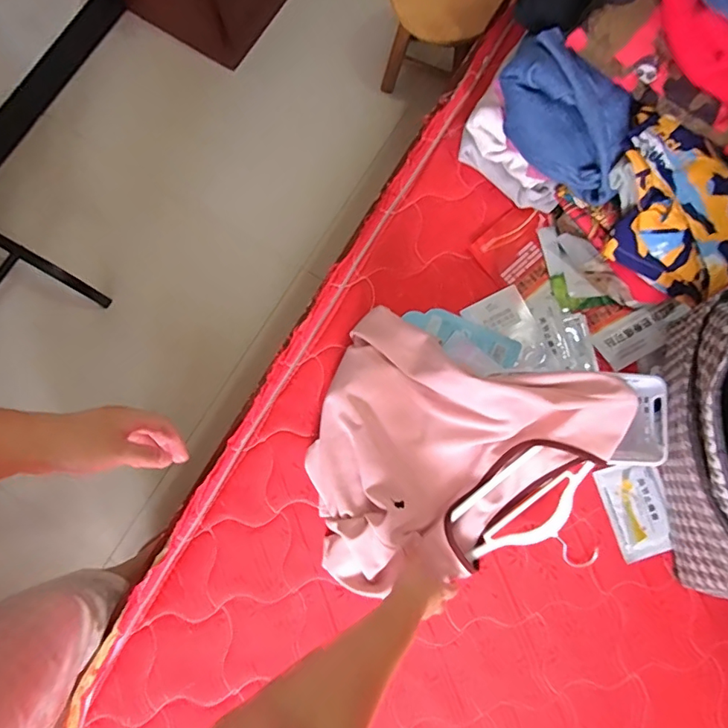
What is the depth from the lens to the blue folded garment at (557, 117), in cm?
69.4
